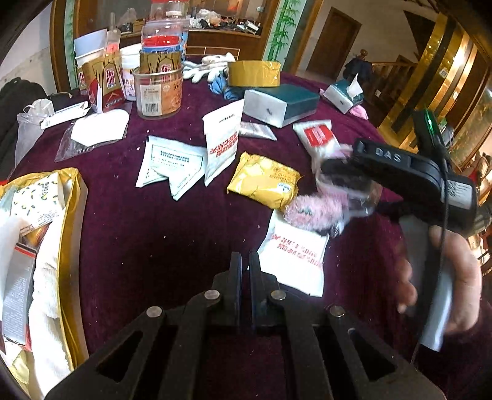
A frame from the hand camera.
Prompt: In the real world, how wide is the yellow packet? Use centimetres.
Response: 7.4 centimetres

Prompt: Who is nearer to the camera, the pouch or the teal box?
Response: The pouch

